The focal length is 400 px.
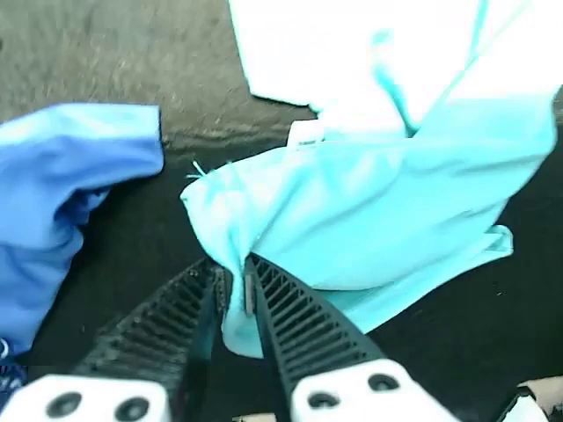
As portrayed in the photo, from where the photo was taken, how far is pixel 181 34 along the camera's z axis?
0.244 m

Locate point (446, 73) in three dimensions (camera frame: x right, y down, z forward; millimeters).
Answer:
(96, -78, 232)

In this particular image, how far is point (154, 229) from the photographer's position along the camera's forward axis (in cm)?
25.9

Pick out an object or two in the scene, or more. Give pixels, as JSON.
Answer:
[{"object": "turquoise shirt", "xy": [386, 211]}]

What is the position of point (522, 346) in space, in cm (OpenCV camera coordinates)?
(15.4, 8.9, 25.3)

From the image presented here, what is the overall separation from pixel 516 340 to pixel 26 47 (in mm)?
360

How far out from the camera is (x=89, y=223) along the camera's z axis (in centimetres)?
26.1

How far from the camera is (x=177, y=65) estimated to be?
0.812 ft

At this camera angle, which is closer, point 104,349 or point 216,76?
point 104,349

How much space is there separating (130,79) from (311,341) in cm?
21.6

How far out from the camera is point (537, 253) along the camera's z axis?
9.65 inches

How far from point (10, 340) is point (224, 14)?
251 mm

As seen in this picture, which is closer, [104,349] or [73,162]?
[104,349]

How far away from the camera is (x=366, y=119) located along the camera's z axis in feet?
0.772

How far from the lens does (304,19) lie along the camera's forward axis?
238 mm

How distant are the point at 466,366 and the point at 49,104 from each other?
1.029 ft

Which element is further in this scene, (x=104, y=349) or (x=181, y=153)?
(x=181, y=153)

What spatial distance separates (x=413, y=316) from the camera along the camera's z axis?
0.256 m
